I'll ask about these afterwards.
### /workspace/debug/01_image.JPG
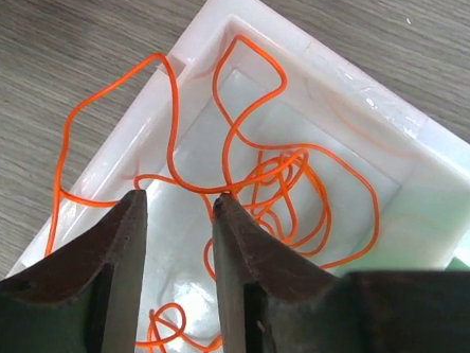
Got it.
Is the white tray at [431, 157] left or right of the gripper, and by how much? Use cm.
right by 8.2 centimetres
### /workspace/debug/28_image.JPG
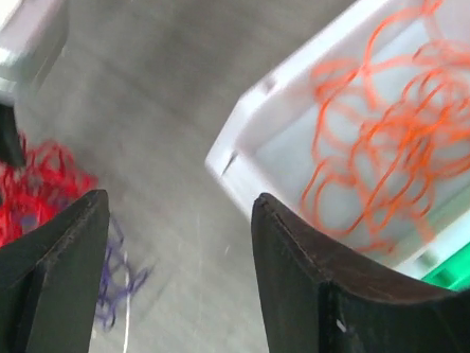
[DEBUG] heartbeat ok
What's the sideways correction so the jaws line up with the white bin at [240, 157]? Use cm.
right by 3.6 centimetres
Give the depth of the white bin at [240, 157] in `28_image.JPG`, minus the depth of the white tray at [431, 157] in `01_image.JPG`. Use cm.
12.5 centimetres
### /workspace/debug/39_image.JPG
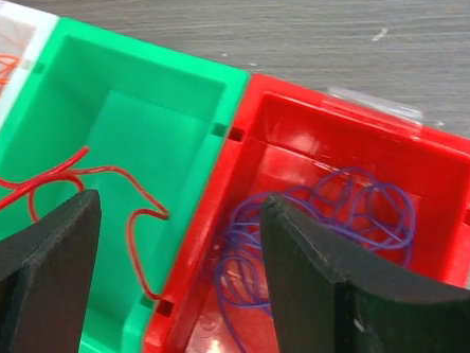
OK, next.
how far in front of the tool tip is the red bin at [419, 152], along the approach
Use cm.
5.5 centimetres
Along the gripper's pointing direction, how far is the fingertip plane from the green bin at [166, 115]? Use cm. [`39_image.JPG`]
14.1 centimetres
